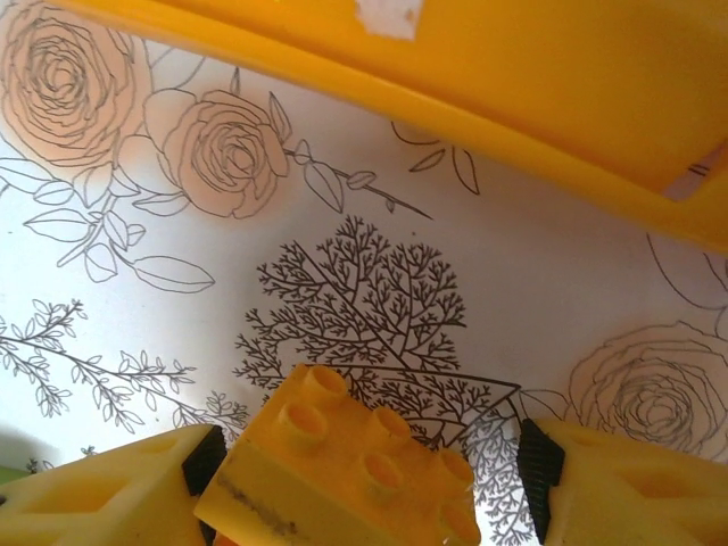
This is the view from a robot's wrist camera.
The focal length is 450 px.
**Question:** Guess how far the surface at (x=462, y=296) is from the lens. Measure in millimeters.
**Answer:** 93

**Question:** Estimate depth: the surface at (x=516, y=491). Measure in millimeters.
**Answer:** 99

**Question:** What's the camera depth reading for the surface at (x=694, y=420) in millimeters?
**Answer:** 90

**Question:** How far away does the surface at (x=5, y=170) sit from the point where this was shot in millimeters?
**Answer:** 105

**Question:** need distance the surface at (x=5, y=170) to the surface at (x=694, y=420)
Measure in millimeters.
**Answer:** 164

**Question:** Let me know the depth of the surface at (x=43, y=271). Measure in millimeters.
**Answer:** 109

**Question:** Say the depth of the surface at (x=529, y=302). Measure in millimeters.
**Answer:** 91

**Question:** Camera-to-surface at (x=134, y=180) range in millimeters?
**Answer:** 100

